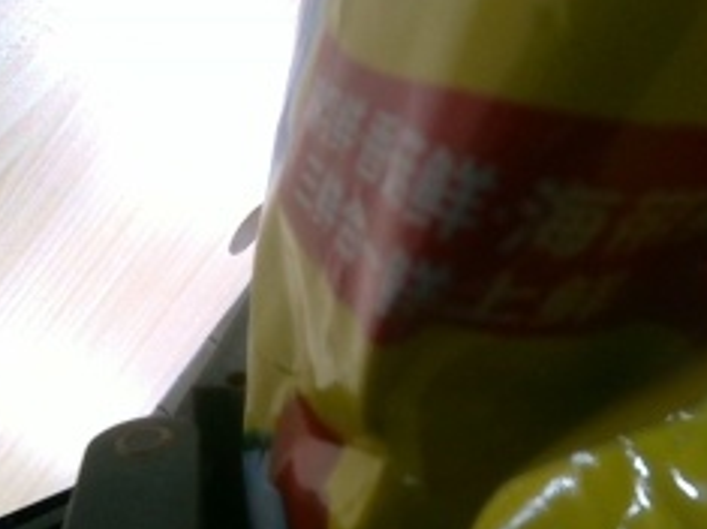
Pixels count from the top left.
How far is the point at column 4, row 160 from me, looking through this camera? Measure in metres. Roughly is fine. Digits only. 0.25
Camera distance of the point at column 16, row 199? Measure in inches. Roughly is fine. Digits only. 11
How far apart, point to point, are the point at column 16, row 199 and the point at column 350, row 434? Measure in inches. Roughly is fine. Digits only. 10
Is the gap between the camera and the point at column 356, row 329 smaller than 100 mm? Yes.
